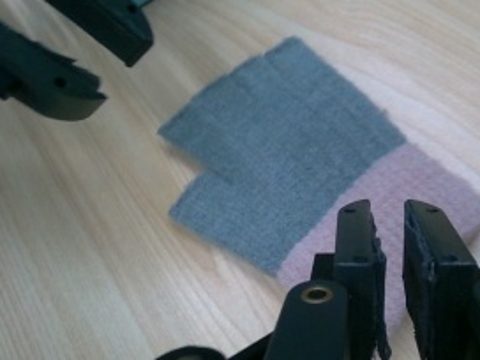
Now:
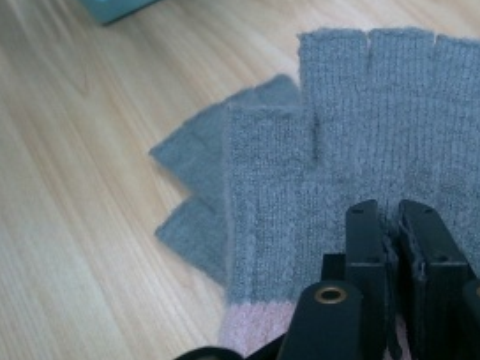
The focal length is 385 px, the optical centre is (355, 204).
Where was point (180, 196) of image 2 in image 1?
[193, 173]
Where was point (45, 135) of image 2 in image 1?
[54, 135]
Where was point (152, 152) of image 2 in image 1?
[161, 131]
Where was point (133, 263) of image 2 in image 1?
[148, 251]
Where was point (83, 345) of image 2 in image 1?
[100, 345]
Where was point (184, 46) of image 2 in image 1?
[188, 31]
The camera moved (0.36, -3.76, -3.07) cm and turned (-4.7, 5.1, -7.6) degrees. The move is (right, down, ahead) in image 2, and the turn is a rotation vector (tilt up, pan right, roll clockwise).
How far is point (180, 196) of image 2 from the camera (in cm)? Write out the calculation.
In image 1: (193, 173)
Lens distortion: small
Corrected for the turn = (193, 173) rotated by (4.7, -5.1, 7.6) degrees = (157, 114)
Shift in y = 114 − 196 = -82 px
Pixels from centre = 114 − 204 = -90 px
Depth = (focal length × move down − pixels from centre × move ahead) ÷ shift = (385 × (-3.76) − (-90) × (-3.07)) ÷ (-82) = (-1447.6 − 276.3) ÷ (-82) = -1723.9 ÷ (-82) = 21.0 cm
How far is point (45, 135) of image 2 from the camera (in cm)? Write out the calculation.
In image 1: (54, 135)
Lens distortion: small
Corrected for the turn = (54, 135) rotated by (4.7, -5.1, 7.6) degrees = (2, 49)
Shift in y = 49 − 135 = -86 px
Pixels from centre = 49 − 204 = -155 px
Depth = (focal length × move down − pixels from centre × move ahead) ÷ shift = (385 × (-3.76) − (-155) × (-3.07)) ÷ (-86) = (-1447.6 − 475.85) ÷ (-86) = -1923.45 ÷ (-86) = 22.4 cm
